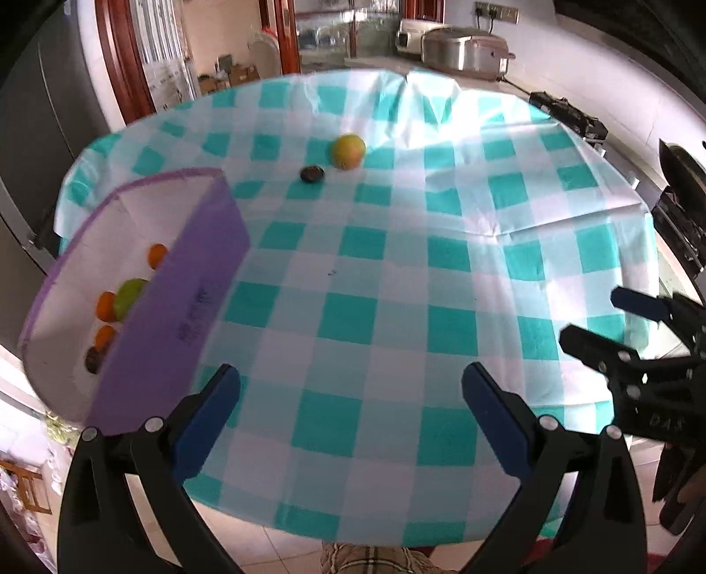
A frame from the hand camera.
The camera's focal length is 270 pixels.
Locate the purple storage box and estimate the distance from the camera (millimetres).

185,305, 226mm

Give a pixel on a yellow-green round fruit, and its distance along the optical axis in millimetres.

349,152, 425mm

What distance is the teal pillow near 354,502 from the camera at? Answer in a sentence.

I can't answer that: there isn't a teal pillow in the photo.

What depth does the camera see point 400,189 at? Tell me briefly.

Point 400,189 is at a depth of 419mm.

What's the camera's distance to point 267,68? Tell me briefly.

The range from the camera to point 267,68 is 1612mm.

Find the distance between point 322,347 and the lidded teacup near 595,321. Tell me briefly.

This photo doesn't show any lidded teacup.

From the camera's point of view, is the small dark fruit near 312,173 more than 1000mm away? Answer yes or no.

no

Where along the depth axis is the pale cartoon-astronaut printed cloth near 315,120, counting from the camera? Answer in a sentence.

I'd need a view that shows the pale cartoon-astronaut printed cloth, and this one doesn't.

